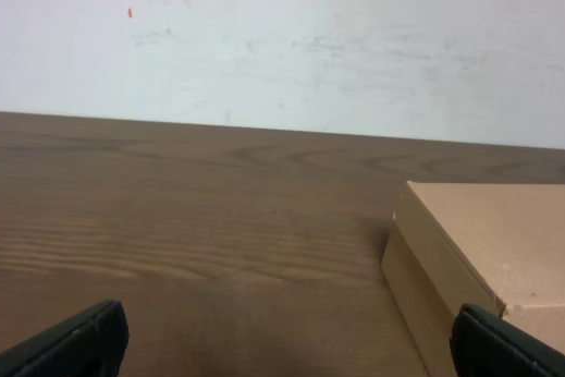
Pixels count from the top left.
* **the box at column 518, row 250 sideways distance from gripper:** 14.9 centimeters right
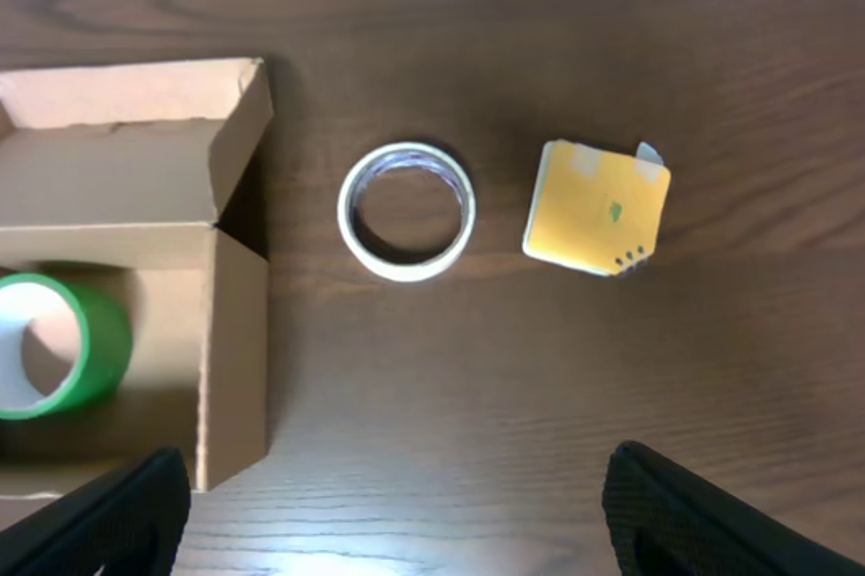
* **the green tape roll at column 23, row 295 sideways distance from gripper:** 24.1 centimeters left
